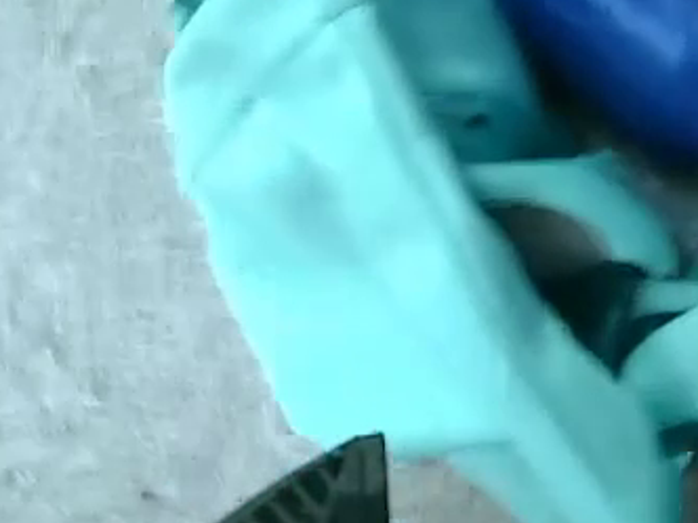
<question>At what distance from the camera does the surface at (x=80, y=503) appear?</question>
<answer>The estimated depth of the surface at (x=80, y=503) from the camera is 318 mm.</answer>
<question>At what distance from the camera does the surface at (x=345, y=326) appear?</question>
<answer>The estimated depth of the surface at (x=345, y=326) from the camera is 192 mm.</answer>
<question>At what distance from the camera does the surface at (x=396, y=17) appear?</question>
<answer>The estimated depth of the surface at (x=396, y=17) from the camera is 178 mm.</answer>
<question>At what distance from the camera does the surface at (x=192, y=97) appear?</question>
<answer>The estimated depth of the surface at (x=192, y=97) from the camera is 194 mm.</answer>
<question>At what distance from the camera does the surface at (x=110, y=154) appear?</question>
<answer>The estimated depth of the surface at (x=110, y=154) from the camera is 304 mm.</answer>
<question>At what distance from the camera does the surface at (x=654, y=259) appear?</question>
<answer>The estimated depth of the surface at (x=654, y=259) from the camera is 173 mm.</answer>
